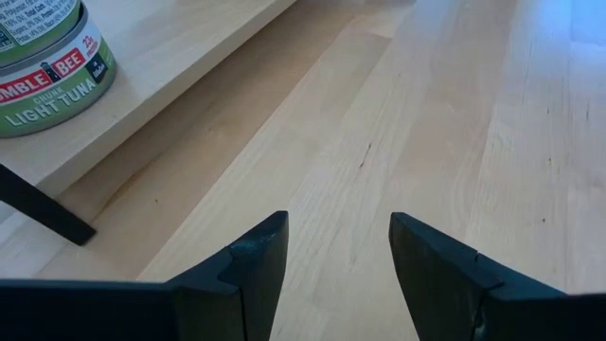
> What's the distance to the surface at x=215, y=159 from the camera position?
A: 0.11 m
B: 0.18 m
B: 0.18 m
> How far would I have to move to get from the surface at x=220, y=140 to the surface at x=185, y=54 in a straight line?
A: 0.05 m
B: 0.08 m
A: 0.05 m
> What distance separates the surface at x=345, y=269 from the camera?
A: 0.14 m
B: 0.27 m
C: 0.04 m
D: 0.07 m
A: 0.14 m
